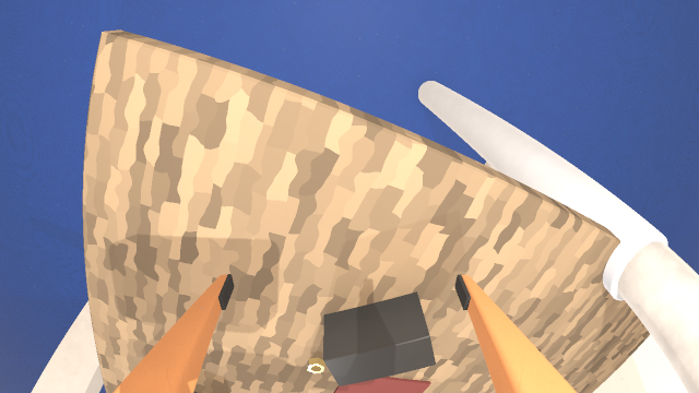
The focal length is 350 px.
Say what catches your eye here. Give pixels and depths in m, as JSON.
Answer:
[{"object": "box", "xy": [377, 341], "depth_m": 0.258}, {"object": "nut", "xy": [316, 365], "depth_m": 0.323}]

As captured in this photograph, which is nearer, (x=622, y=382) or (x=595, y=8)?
(x=622, y=382)

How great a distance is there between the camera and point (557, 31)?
1.030 meters

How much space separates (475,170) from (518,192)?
44 millimetres

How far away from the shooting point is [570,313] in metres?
0.329

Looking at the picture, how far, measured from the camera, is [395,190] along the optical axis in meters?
0.250

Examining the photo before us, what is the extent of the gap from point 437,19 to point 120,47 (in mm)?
1049

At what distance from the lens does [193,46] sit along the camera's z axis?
101.7 cm

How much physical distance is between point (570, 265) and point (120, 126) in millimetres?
409

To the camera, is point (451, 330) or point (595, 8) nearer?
point (451, 330)

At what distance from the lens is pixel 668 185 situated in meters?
1.349

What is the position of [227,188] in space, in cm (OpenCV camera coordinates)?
(-8.7, -0.6, 24.3)

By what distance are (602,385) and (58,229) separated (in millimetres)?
2085

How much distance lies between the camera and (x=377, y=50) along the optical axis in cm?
106.3

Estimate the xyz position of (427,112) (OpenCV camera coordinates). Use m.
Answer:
(0.266, -0.285, 1.163)

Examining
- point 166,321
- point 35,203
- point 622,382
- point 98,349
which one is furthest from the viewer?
point 35,203

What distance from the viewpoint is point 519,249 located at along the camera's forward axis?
0.922ft

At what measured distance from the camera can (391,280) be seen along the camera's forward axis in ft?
0.941
